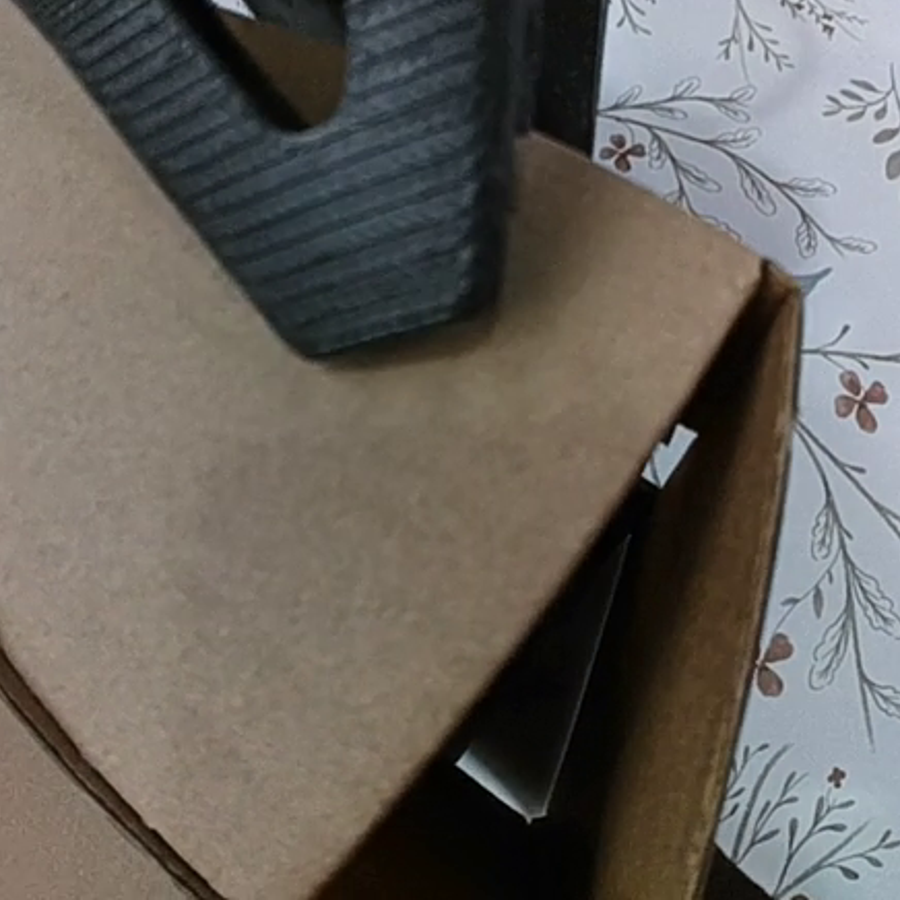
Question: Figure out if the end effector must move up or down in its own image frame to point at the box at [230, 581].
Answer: up

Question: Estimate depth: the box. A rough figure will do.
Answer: 0.05 meters

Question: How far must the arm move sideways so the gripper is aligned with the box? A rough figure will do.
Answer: left: 0.02 meters

